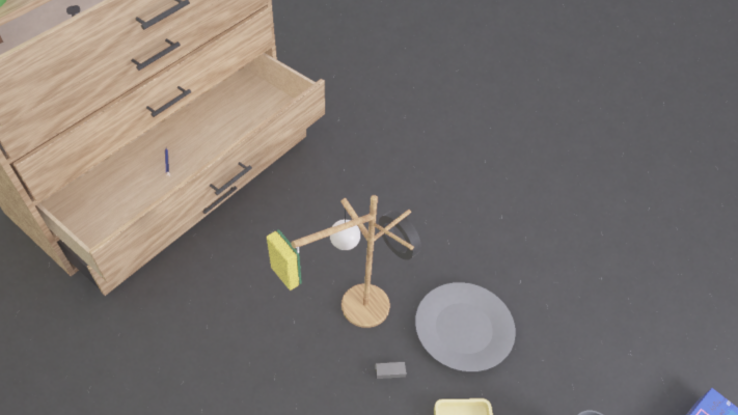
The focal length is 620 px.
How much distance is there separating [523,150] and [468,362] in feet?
2.34

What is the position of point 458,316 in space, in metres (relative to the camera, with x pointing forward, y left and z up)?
(1.491, -0.212, -0.261)

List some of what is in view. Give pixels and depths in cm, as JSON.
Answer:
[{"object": "plate", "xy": [465, 327], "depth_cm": 147.5}, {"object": "block", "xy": [390, 369], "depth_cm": 138.3}]

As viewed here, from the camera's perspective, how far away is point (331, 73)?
2.04 meters

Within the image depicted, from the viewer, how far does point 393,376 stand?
138.4cm

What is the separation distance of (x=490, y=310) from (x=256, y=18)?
921 millimetres

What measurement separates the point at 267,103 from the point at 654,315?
1125mm

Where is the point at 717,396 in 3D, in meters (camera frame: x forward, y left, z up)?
(1.343, -0.731, -0.398)

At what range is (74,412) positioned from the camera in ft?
4.28

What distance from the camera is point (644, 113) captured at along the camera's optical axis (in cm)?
197.2

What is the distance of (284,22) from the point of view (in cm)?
220.0

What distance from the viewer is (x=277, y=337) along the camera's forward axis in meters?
1.44

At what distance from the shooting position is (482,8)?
229.2 cm

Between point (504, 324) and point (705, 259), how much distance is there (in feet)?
1.90

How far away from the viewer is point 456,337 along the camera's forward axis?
1.46 meters
